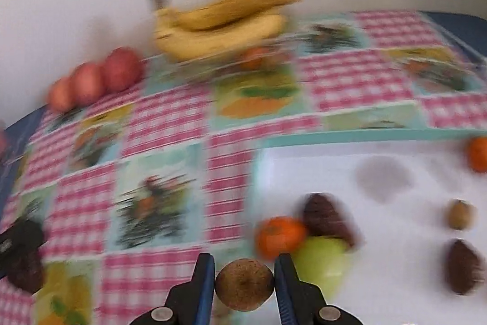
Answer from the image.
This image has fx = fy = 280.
- Looking at the small round brown fruit at 243,285, how wide is it, in millimetres? Reply in plain English.
- My estimate is 25mm.
- I'm trying to figure out if the green fruit at 319,260 or the small round brown fruit at 243,285 is closer to the camera. Which? Reply in plain English.
- Pretty sure it's the small round brown fruit.
- Where along the depth axis is the white tray, counting from the camera, in millimetres? Reply in plain English.
- Around 180mm.
